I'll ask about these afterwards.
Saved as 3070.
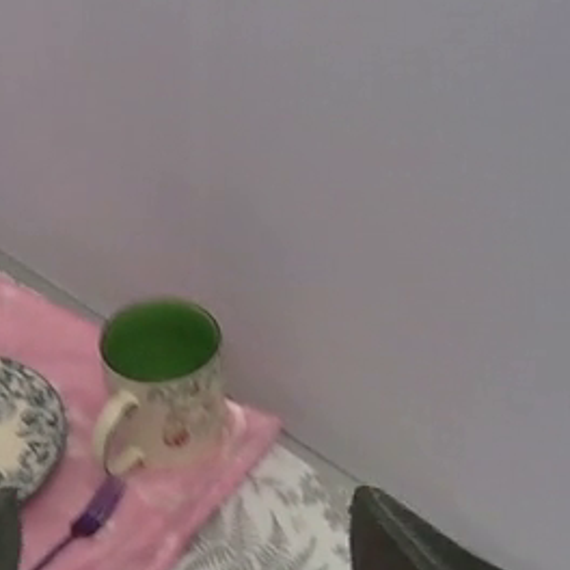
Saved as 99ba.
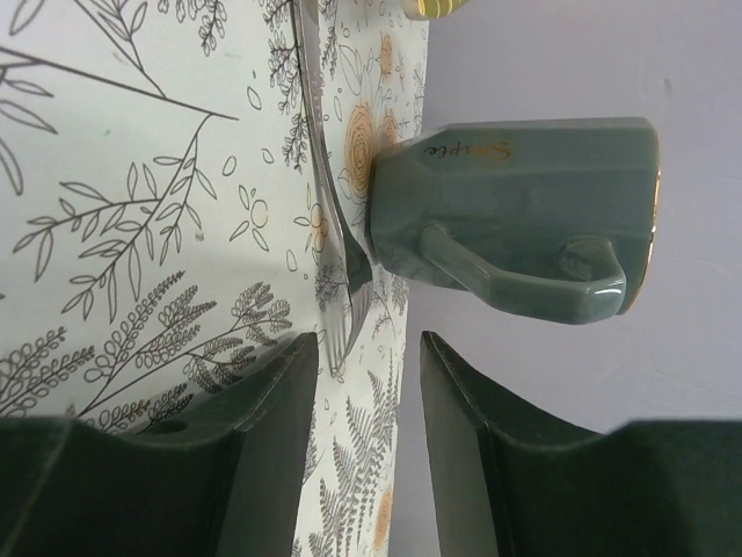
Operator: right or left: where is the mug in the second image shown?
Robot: right
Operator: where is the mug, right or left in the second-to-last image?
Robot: left
